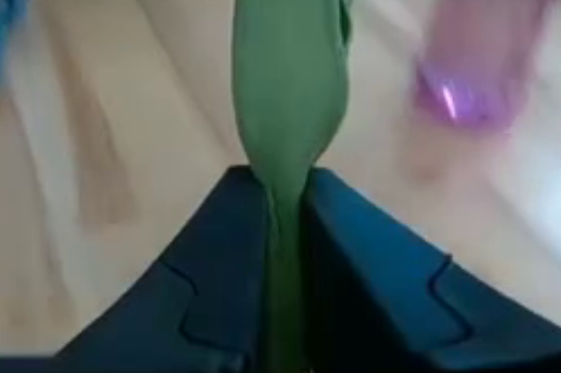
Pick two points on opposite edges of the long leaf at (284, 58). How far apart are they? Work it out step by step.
True size ≈ 1.6 cm
Endpoints: (235, 60), (345, 57)
Apparent size = √((345 - 235)² + (60 - 57)²) = 110 px
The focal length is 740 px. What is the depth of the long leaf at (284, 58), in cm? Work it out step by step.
Depth = focal length × true size / apparent size = 740 × 1.6 / 110 = 10.8 cm
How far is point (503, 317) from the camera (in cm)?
6.4
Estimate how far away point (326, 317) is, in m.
0.083
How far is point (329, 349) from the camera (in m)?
0.083
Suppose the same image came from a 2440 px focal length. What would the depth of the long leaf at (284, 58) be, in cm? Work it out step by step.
Depth = focal length × true size / apparent size = 2440 × 1.6 / 110 = 35.5 cm
